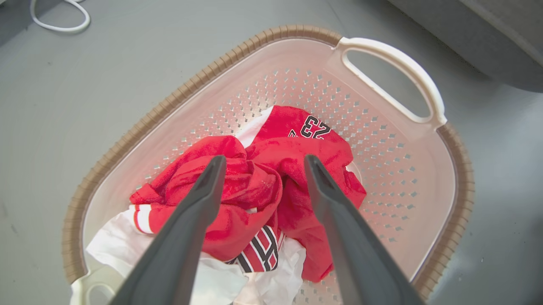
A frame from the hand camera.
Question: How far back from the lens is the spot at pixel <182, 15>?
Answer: 39.8 centimeters

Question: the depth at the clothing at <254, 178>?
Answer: 17.1 centimeters

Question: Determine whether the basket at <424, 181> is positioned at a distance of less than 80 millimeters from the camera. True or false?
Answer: false

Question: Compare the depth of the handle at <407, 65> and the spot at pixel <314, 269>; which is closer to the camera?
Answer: the handle at <407, 65>

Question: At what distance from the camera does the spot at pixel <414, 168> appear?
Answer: 19.9 centimeters

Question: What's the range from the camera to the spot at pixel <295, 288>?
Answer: 22.6 centimeters

